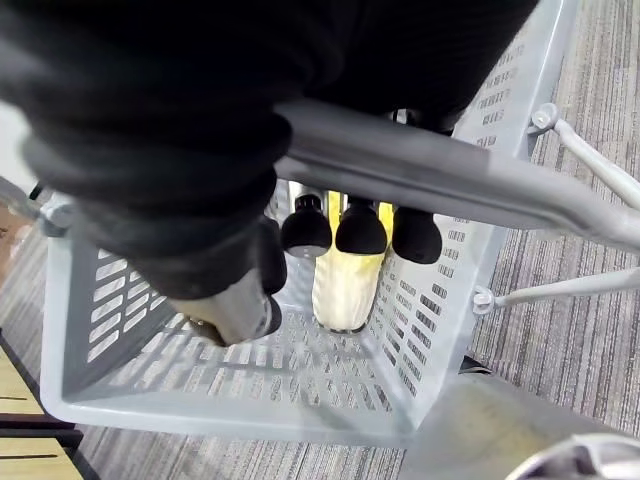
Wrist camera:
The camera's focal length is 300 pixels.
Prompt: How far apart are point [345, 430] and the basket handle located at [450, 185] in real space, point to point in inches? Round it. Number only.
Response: 7

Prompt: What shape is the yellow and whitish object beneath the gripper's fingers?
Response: It is elongated with a rounded end.

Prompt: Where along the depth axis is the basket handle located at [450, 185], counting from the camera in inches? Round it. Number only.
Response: 3

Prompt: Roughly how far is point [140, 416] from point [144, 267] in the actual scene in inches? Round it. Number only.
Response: 6

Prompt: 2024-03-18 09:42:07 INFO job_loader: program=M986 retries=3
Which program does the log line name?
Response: M986

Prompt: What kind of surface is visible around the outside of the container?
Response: A grey, streaky-patterned floor

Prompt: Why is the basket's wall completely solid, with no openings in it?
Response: It isn't solid; it has many slots.

